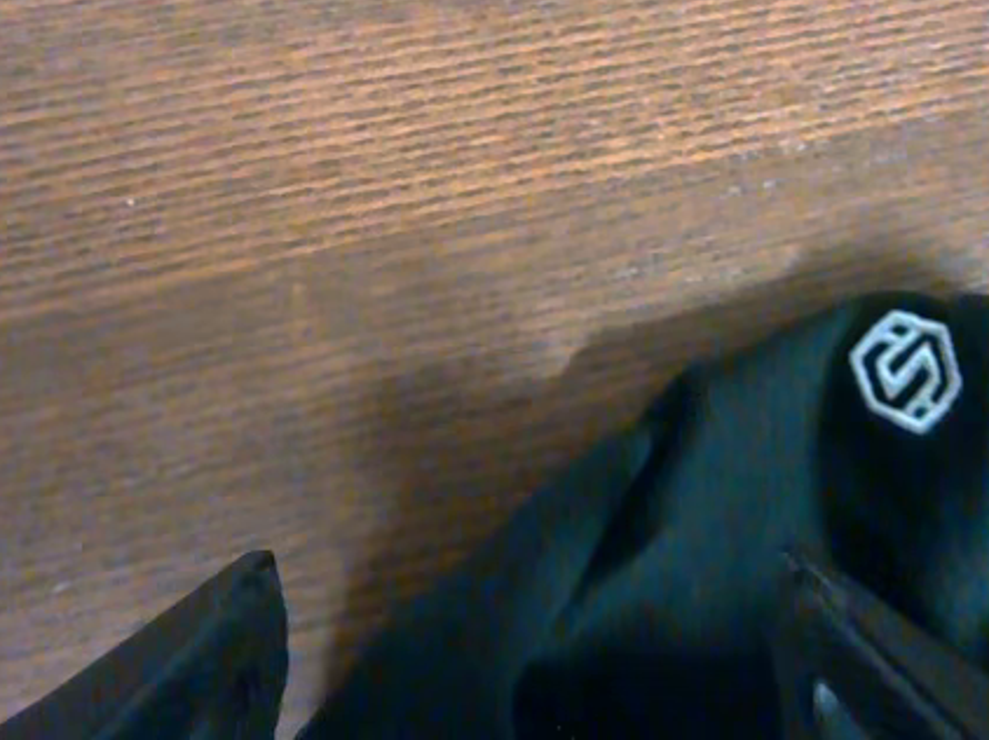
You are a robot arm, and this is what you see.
Relative to the camera, the black fabric located at (591, 633) sits at a depth of 12cm.
Along the camera's viewing axis, the small white logo is 12cm out.
Edge to edge, the small white logo spans 2cm.
